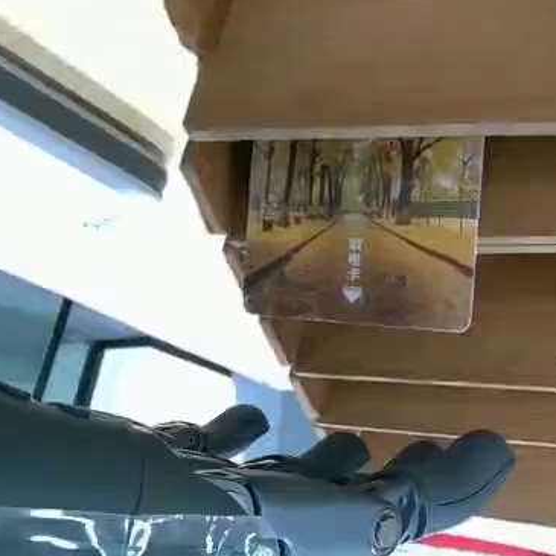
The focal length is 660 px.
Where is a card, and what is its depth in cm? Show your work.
Pixel: (363, 204)
Endpoints: (248, 219), (475, 236)
Span in pixels = √((475 - 248)² + (236 - 219)²) = 228 px
Physical span ≈ 5.4 cm
Distance from the camera = focal length × physical span / span in pixels = 660 × 5.4 / 228 = 15.6 cm
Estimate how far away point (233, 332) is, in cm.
57.2
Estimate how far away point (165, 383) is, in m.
3.585
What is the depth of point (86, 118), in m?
0.273
